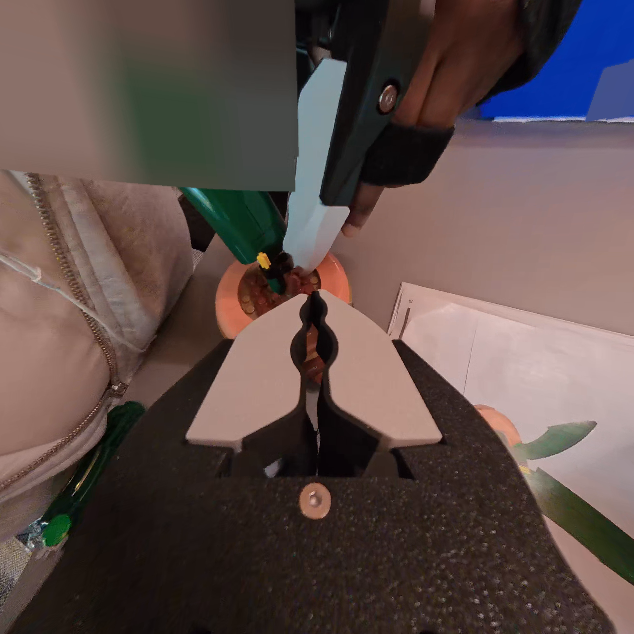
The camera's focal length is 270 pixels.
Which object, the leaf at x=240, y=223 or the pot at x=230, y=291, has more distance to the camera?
The pot.
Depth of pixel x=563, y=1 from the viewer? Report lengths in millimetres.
82 mm.
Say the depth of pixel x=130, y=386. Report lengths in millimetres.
216 mm.
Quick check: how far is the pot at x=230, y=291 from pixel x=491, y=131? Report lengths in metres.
0.334 m.
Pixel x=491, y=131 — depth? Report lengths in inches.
11.4 in.
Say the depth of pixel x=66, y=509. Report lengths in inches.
6.8 in.
